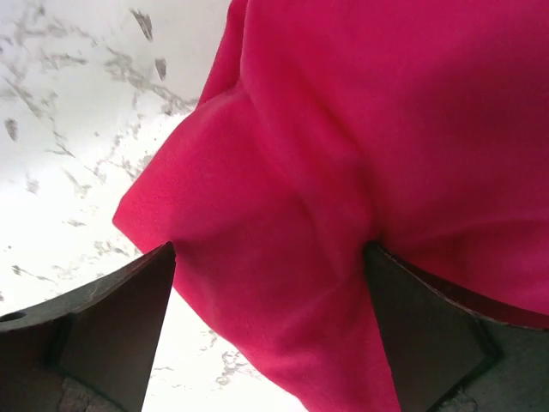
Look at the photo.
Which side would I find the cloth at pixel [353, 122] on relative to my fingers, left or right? Right.
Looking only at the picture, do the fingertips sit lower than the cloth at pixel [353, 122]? Yes.
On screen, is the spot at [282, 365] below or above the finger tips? Below.
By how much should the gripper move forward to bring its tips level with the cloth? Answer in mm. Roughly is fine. About 20 mm.
